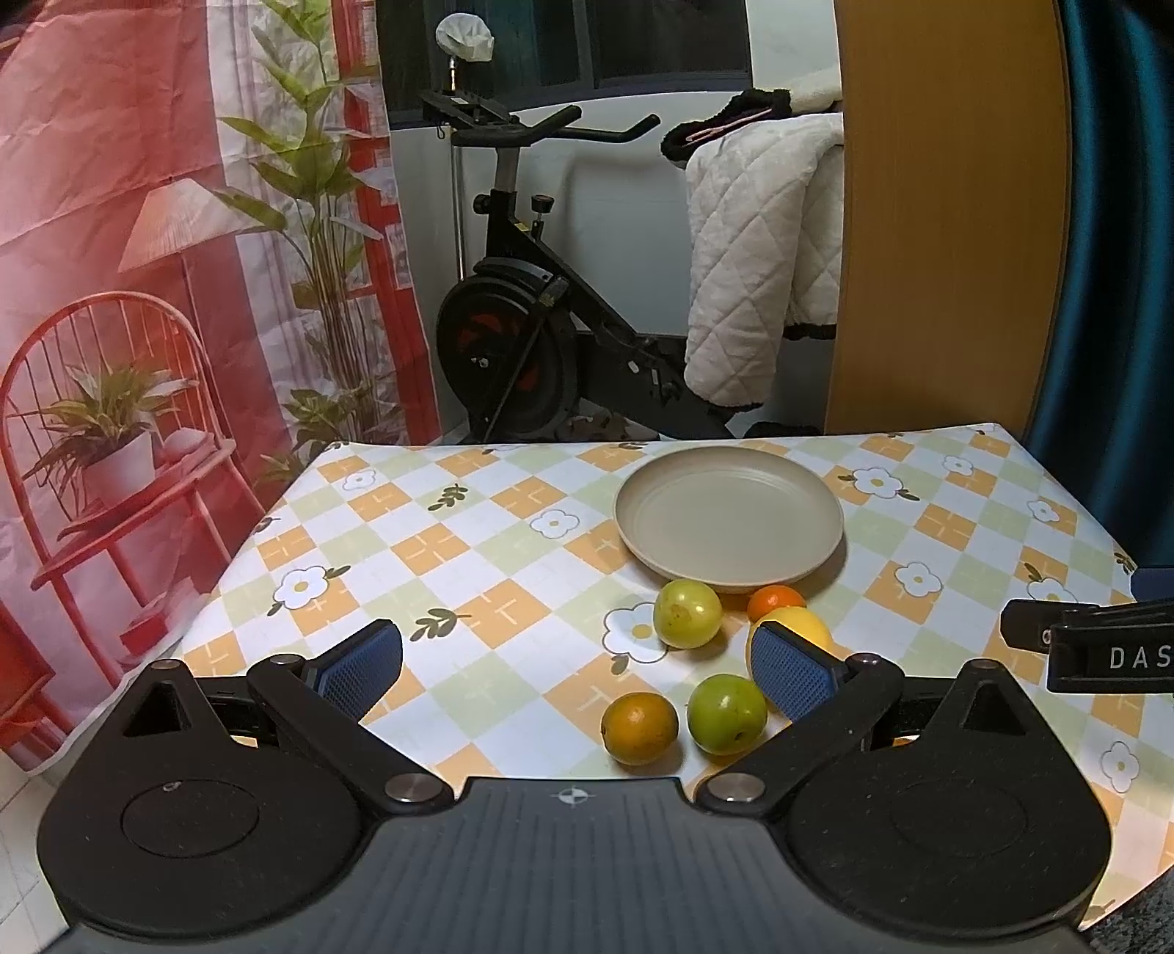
**To touch the wooden panel at (946, 219) and then the green fruit at (688, 613), should the gripper travel to the left or right?
A. left
B. right**
A. left

**Which direction, right or left from the camera's perspective, does the wooden panel at (946, 219) travel if someone pushes it directly away from the orange at (638, 728)?
A. right
B. left**
A. right

**If the exercise bike at (529, 323) and the orange at (638, 728) were towed in a line straight toward the camera, would the exercise bike at (529, 323) be in front?
A. no
B. yes**
A. no

**If the exercise bike at (529, 323) were perfectly sharp in this shot, would any blur on the green fruit at (688, 613) come from it being in front of the focus or behind the focus?
A. behind the focus
B. in front of the focus**
B. in front of the focus

